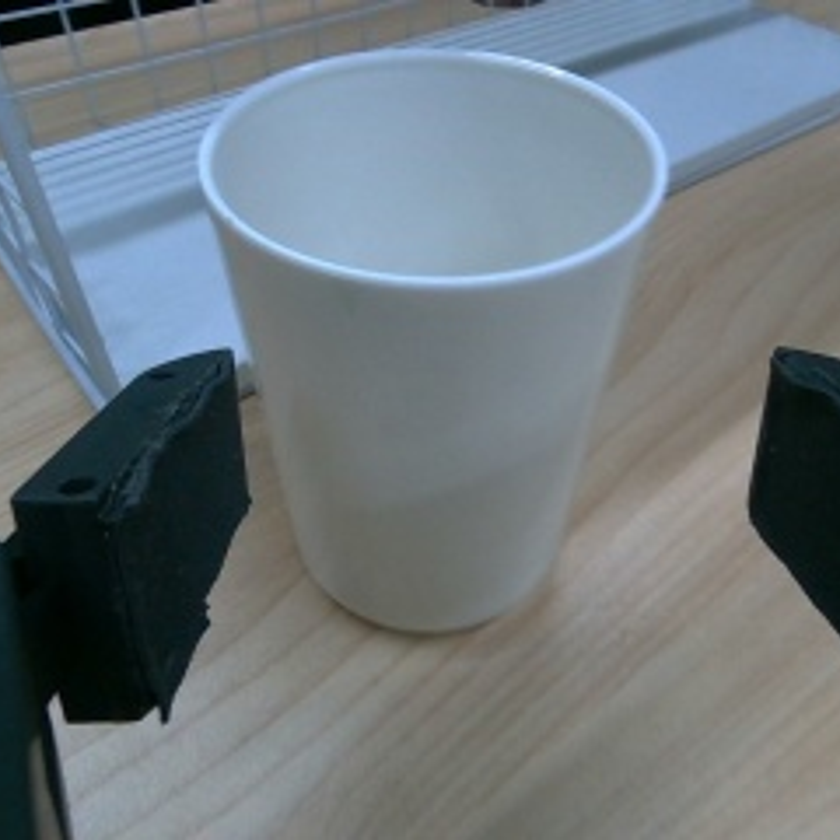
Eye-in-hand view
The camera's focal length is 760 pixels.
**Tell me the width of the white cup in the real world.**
About 67 mm.

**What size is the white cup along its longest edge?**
It's 115 mm long.

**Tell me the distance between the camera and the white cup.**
I'd say 161 mm.

